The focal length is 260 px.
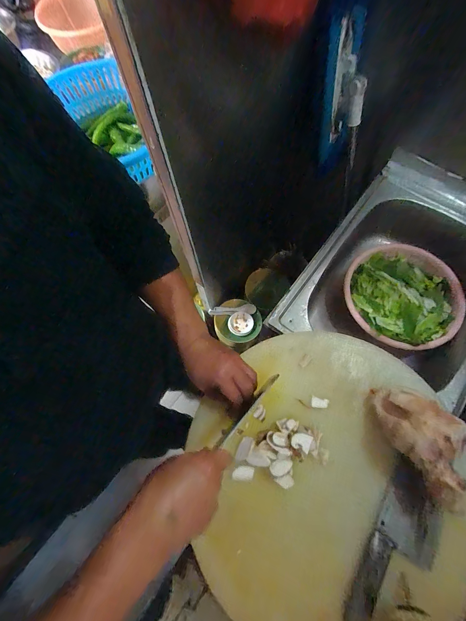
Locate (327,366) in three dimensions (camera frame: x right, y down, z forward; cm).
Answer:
(17.5, 10.3, 48.2)

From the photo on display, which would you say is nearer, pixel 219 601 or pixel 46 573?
pixel 46 573

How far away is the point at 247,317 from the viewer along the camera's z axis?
1049 mm

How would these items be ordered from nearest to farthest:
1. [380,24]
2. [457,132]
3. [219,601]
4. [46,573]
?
[46,573], [219,601], [380,24], [457,132]

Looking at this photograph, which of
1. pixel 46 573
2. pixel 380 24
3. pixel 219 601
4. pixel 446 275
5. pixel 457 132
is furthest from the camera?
pixel 446 275

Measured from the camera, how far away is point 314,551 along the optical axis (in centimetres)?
38.1

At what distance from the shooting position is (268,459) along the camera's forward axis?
41.2 cm

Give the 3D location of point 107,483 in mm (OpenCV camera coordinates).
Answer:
(-163, 225, 339)

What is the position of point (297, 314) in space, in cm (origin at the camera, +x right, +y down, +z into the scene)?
(15.6, 0.9, 63.3)

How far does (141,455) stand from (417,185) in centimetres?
93.9

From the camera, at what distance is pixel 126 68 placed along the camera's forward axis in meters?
0.30

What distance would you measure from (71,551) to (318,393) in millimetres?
398

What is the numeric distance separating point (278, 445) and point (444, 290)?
668 millimetres

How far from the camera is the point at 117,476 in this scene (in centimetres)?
34.5

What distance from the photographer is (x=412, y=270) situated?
759 millimetres

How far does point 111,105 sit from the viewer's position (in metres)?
0.63

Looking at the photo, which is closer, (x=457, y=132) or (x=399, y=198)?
(x=457, y=132)

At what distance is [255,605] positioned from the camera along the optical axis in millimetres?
351

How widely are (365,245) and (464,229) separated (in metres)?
0.25

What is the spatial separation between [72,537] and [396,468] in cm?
45.3

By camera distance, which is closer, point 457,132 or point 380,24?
point 380,24

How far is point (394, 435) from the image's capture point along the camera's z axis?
40.3cm

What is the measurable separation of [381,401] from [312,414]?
0.12 m
